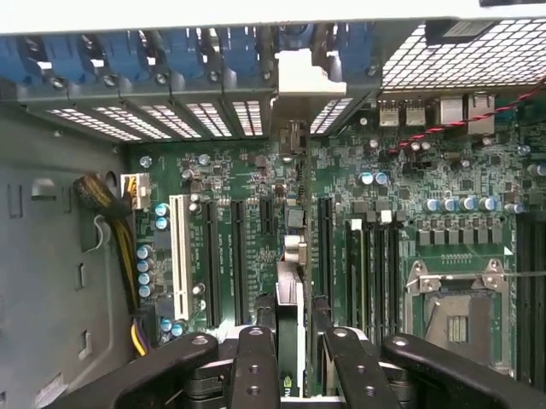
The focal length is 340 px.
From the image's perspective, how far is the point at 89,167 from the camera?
0.195 m

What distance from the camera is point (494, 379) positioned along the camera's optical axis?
8.0 cm

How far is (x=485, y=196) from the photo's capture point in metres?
0.240

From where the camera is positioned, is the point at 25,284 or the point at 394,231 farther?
the point at 394,231

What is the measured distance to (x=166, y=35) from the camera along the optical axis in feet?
0.371

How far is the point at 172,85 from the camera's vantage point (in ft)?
0.428

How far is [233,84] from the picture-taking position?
5.15 inches

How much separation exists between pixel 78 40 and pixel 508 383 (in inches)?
6.43

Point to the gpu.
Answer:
(292, 298)

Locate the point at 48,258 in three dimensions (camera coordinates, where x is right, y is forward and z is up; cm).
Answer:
(-10.6, 15.8, -2.4)

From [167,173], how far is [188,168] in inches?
0.62

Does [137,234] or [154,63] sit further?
[137,234]

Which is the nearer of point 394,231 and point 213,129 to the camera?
point 213,129

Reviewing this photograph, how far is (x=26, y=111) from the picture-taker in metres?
0.142

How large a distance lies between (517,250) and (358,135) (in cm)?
14.3

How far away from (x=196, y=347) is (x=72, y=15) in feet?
0.318

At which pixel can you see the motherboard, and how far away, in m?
(255, 169), 0.239 m

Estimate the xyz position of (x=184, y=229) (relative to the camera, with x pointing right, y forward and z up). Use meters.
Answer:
(-0.060, 0.229, -0.014)

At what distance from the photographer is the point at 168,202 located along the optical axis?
0.239 metres
